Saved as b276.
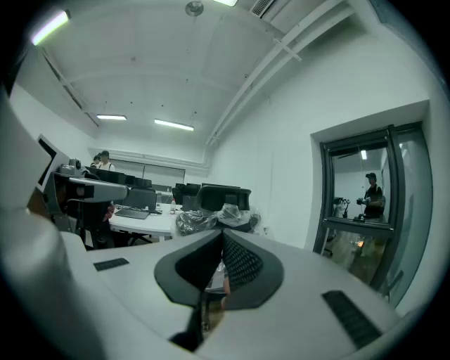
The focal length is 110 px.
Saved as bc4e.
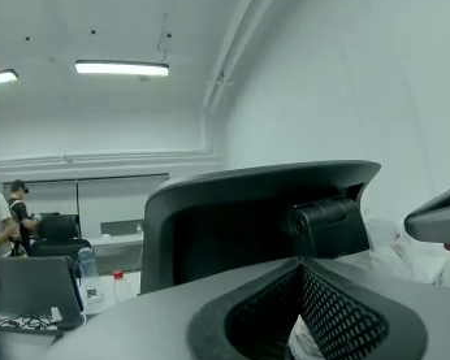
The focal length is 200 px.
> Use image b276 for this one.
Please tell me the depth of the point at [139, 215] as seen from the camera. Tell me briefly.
It's roughly 0.98 meters from the lens.
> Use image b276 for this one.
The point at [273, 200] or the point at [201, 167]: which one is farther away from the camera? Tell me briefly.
It would be the point at [201, 167].
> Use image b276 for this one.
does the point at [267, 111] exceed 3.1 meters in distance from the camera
No.
